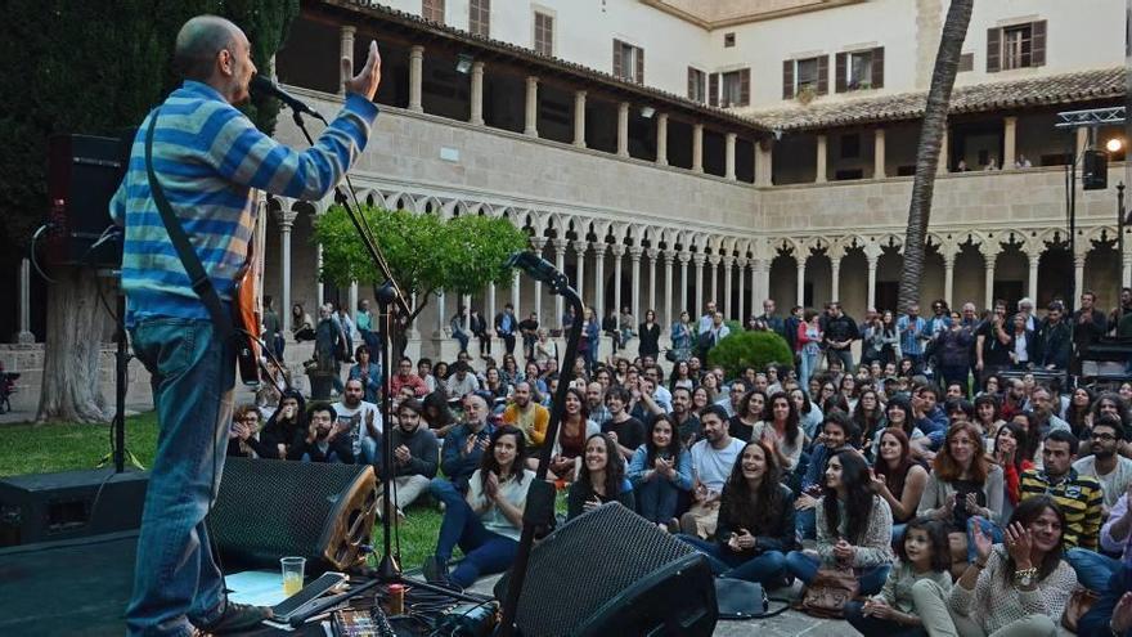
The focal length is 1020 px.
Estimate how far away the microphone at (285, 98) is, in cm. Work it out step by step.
Opposite edges: (252, 78), (324, 118)
Actual span across the line of sight ≈ 27.8 cm
Span in the image = √((324 - 252)² + (118 - 78)²) = 82 px
Distance from the camera = focal length × actual span / span in the image = 1020 × 27.8 / 82 = 345.8 cm
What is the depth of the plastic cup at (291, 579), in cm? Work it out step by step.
Opposite edges: (288, 556), (291, 596)
Actual span across the line of sight ≈ 16.6 cm
Span in the image = √((291 - 288)² + (596 - 556)²) = 40 px
Distance from the camera = focal length × actual span / span in the image = 1020 × 16.6 / 40 = 423.3 cm
